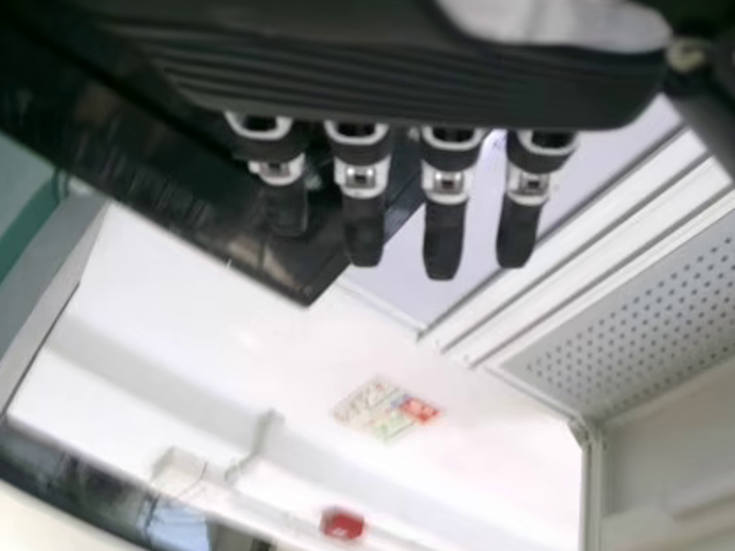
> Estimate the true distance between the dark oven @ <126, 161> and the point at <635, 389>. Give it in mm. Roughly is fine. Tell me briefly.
Looks like 766 millimeters.
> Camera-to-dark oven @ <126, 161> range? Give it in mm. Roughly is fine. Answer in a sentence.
The camera is 327 millimeters from the dark oven @ <126, 161>.
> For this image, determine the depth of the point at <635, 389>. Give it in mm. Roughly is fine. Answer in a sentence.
That's 886 millimeters.
